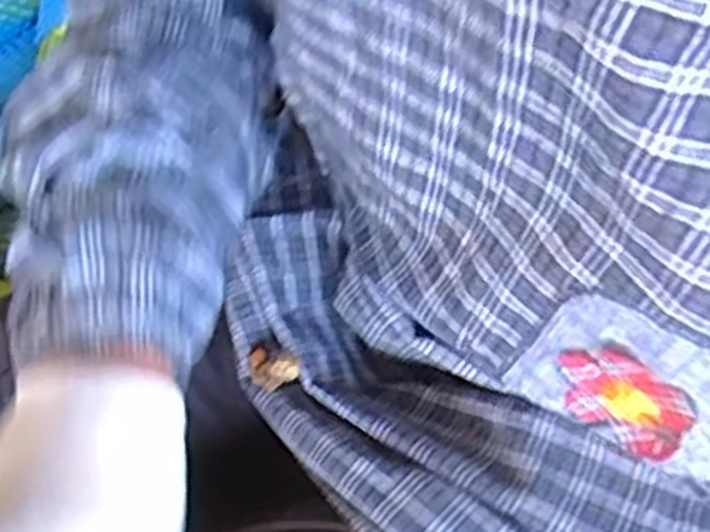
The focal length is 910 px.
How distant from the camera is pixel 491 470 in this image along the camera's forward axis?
0.379 meters

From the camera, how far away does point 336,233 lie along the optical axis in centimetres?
45.6

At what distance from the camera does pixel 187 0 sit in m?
0.351

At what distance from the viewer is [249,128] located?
1.218 feet

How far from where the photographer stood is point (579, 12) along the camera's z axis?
0.212 meters

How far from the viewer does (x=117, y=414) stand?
280 mm

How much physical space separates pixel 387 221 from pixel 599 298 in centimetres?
10.3

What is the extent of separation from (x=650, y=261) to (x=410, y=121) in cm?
8.6

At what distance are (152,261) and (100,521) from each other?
9.0 centimetres

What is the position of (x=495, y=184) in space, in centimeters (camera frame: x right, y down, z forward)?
(4.0, -2.4, 28.9)

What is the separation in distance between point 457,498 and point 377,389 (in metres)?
0.080

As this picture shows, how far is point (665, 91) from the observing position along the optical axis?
215mm

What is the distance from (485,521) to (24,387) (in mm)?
189

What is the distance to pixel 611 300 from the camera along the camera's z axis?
10.60 inches

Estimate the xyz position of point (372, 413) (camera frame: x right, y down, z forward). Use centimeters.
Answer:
(0.6, 6.5, 40.3)

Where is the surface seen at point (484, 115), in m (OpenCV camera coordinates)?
(0.034, -0.041, 0.268)

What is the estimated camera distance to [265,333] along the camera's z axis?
1.426ft

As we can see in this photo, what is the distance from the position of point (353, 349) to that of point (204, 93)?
16.1 centimetres
